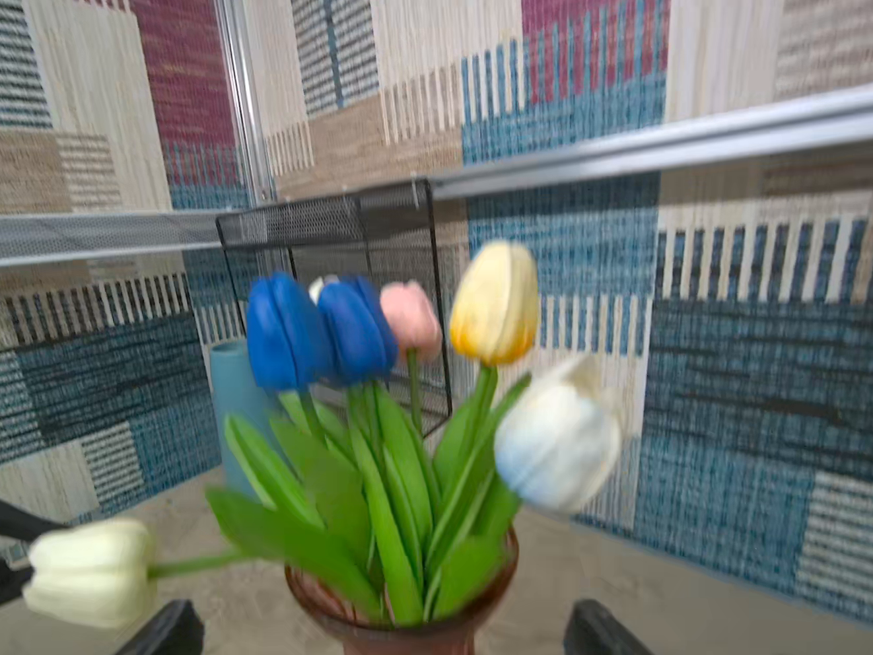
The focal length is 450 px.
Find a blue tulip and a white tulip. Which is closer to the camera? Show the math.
Blue tulip: pixel (290, 346), depth ≈ 16.4 cm
White tulip: pixel (558, 438), depth ≈ 12.7 cm
Compare the depths: 12.7 < 16.4
Closer to the camera: white tulip
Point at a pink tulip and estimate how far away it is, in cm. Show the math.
Pixel: (405, 300)
Opposite edges: (397, 282), (428, 360)
Size in pixels = √((428 − 397)² + (360 − 282)²) = 84 px
Physical size ≈ 4.1 cm
Distance from the camera = focal length × physical size / size in pixels = 450 × 4.1 / 84 = 22.0 cm
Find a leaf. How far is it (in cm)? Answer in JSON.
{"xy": [273, 537], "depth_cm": 16.7}
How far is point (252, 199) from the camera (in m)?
0.81
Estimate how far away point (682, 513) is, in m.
0.48
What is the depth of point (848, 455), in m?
0.38
